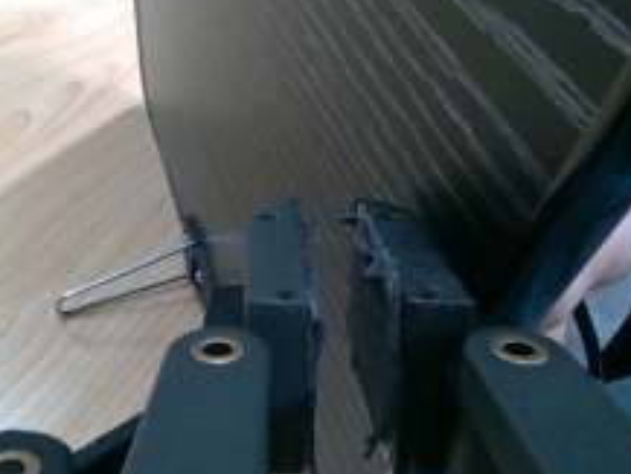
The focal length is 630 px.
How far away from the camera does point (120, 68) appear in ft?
1.374

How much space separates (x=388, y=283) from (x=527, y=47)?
3.4 centimetres

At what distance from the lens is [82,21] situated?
0.439 metres

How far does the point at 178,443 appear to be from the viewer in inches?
2.34

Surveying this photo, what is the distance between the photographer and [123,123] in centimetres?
38.3

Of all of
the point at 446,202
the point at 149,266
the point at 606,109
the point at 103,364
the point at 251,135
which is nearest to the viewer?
the point at 606,109

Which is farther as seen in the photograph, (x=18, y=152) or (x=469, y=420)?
(x=18, y=152)

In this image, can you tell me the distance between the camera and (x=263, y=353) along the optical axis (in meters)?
0.075

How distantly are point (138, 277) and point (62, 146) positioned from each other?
0.097 m

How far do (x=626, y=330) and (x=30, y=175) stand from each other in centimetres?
45.0

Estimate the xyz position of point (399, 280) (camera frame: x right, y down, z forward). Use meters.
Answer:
(0.011, 0.006, 0.085)

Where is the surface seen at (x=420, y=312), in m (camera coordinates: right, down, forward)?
(0.013, 0.010, 0.081)

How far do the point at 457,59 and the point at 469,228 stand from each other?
0.077 feet

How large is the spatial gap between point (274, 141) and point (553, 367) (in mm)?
135

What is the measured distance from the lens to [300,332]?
0.084 metres

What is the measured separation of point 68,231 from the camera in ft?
1.016

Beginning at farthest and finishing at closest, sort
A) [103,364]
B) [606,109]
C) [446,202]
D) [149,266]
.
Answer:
1. [149,266]
2. [103,364]
3. [446,202]
4. [606,109]

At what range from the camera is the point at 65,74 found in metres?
0.391

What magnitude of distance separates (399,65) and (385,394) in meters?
0.052

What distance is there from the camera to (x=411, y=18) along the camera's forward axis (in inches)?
3.84

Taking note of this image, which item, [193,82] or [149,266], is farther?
[149,266]

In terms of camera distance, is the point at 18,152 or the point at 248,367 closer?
the point at 248,367

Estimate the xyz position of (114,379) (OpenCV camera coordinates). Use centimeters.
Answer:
(-8.7, 6.2, 26.7)
